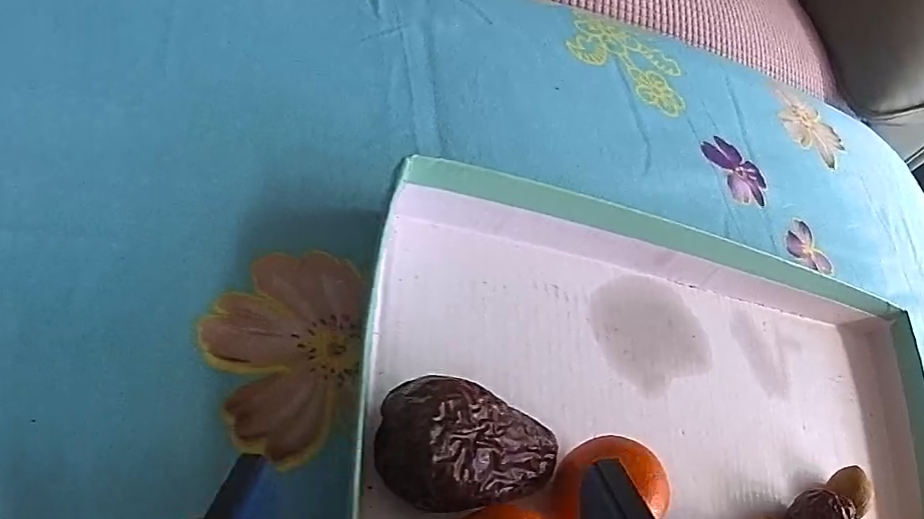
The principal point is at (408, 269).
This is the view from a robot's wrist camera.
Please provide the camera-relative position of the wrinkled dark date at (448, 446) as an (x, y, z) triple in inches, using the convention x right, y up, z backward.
[0.3, -1.4, -6.0]
